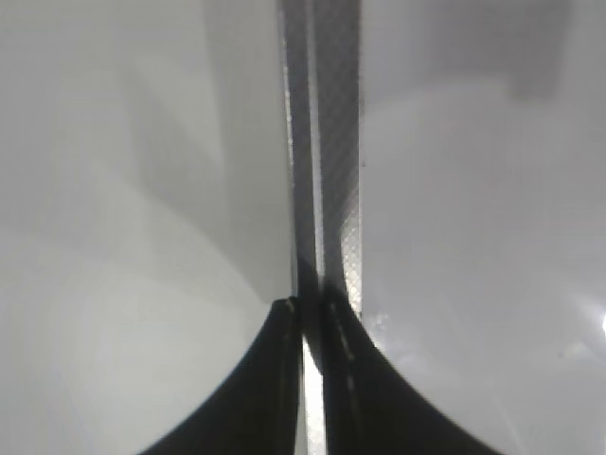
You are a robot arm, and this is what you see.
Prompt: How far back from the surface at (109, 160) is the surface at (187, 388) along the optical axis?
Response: About 2.7 cm

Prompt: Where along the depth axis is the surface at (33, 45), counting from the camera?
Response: About 9.6 cm

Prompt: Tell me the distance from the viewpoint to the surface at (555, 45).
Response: About 9.9 cm

